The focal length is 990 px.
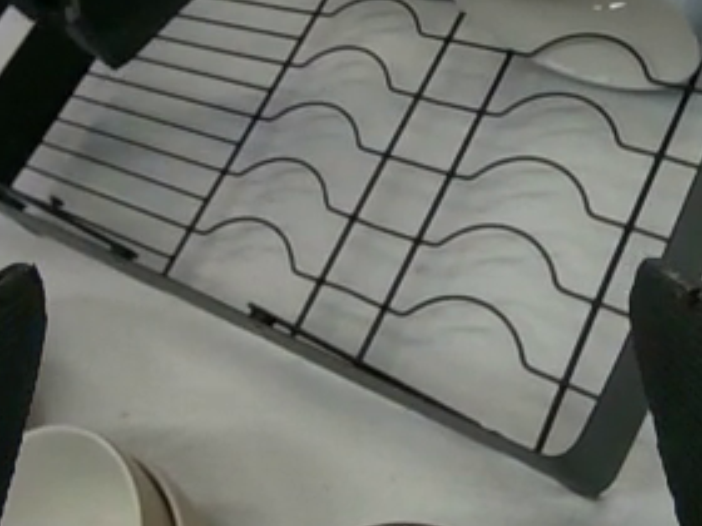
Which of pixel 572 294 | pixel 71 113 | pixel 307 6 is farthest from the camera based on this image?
pixel 71 113

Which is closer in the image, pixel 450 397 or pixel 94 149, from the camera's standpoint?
pixel 450 397

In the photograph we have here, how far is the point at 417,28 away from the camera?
514mm

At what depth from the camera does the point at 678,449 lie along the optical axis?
134 mm

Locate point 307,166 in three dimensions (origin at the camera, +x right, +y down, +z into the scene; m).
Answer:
(-0.023, -0.050, 0.508)

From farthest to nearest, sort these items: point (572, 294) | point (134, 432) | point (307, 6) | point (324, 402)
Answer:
point (307, 6), point (134, 432), point (324, 402), point (572, 294)

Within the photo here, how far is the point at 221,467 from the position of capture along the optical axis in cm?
47.3

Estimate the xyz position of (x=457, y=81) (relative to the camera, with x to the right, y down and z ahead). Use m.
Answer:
(0.053, -0.091, 0.489)

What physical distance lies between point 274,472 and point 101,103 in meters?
0.265

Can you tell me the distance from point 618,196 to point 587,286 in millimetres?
43

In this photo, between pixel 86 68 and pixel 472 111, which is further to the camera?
pixel 86 68

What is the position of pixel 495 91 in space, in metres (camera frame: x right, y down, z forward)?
(0.070, -0.084, 0.476)

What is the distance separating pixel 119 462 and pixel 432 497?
0.129m

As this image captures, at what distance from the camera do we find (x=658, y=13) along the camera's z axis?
41.2 centimetres

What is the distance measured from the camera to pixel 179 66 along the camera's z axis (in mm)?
583

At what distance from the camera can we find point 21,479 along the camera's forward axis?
433mm

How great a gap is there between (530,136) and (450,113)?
0.149 feet

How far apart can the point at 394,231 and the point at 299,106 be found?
0.104m

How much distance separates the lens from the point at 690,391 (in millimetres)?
128

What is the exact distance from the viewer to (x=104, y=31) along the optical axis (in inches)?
16.14

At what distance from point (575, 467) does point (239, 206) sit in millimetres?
237

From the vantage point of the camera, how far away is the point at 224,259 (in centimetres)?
51.0
